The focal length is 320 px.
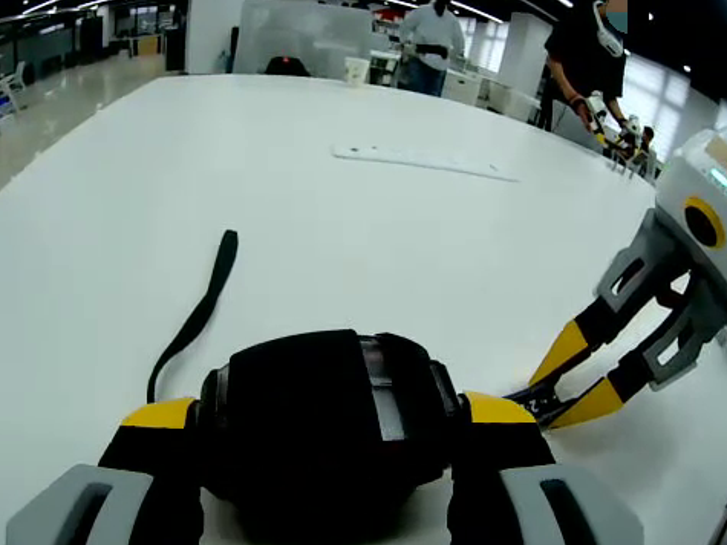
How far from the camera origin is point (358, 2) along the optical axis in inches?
179.88

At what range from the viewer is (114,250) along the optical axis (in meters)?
0.211

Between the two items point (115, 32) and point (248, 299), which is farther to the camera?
point (115, 32)

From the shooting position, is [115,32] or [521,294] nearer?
[521,294]

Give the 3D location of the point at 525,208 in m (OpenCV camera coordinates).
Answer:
(0.232, -0.086, 0.414)

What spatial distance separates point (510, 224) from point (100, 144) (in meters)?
0.605

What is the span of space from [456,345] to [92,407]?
9.15 inches

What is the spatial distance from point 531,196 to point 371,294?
0.373m

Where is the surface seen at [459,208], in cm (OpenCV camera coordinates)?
(11.4, -7.3, 36.3)

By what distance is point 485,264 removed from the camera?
0.288m

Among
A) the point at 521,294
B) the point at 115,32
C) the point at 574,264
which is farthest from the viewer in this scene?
the point at 115,32

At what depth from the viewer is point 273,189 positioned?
0.318m

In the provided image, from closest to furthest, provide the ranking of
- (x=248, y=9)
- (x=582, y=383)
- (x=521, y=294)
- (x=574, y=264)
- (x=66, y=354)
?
1. (x=66, y=354)
2. (x=582, y=383)
3. (x=521, y=294)
4. (x=574, y=264)
5. (x=248, y=9)

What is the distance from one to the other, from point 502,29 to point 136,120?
663.8cm

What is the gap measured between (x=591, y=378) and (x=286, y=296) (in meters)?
0.249

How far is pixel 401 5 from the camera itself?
15.147ft

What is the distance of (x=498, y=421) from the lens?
0.274ft

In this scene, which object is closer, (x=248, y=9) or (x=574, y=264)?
(x=574, y=264)

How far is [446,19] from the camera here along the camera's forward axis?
195.9 centimetres

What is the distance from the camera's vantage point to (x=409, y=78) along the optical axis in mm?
2334

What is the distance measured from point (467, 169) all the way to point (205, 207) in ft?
1.257

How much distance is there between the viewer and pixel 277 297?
21.4 cm

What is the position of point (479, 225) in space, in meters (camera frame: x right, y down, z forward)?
(0.130, -0.050, 0.341)
